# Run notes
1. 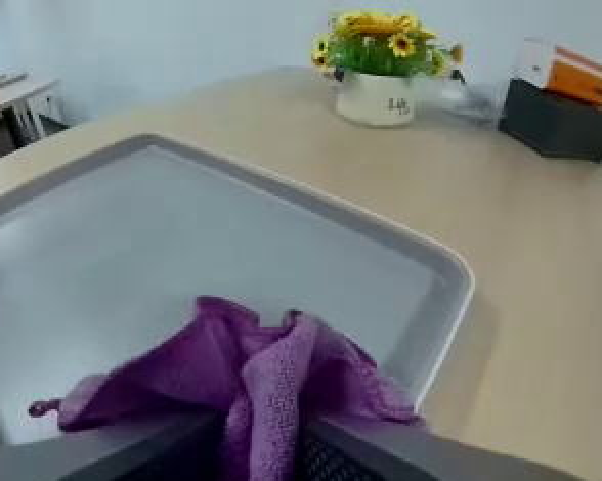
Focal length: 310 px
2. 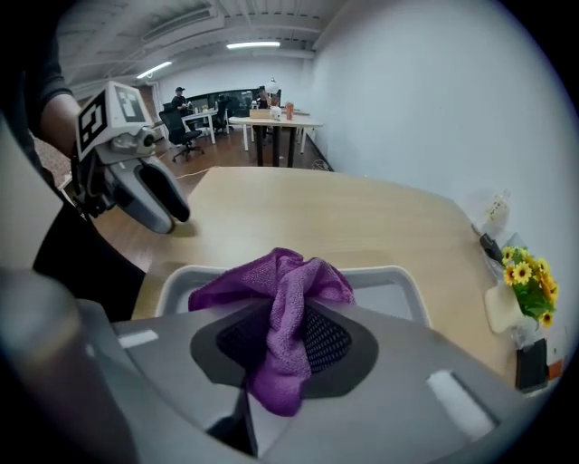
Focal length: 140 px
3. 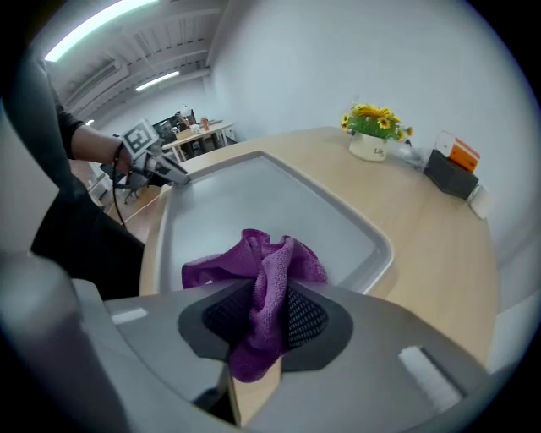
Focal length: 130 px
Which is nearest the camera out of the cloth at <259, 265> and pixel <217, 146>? the cloth at <259, 265>
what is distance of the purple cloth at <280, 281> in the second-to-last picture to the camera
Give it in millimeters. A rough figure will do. 96 mm
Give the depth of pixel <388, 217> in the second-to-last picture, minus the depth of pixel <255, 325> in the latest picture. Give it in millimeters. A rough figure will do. 167 mm
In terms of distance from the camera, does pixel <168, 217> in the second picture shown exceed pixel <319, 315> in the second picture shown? yes
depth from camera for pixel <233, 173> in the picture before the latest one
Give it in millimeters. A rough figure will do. 303 mm
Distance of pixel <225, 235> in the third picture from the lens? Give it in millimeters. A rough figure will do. 169 mm
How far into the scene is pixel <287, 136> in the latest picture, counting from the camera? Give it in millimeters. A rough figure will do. 560 mm
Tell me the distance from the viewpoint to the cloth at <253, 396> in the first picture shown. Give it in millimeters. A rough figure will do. 88 mm
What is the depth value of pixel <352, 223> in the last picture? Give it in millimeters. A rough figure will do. 156 mm
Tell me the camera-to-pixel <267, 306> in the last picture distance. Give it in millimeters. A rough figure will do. 79 mm
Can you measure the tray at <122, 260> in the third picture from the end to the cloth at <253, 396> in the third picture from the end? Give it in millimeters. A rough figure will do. 157 mm
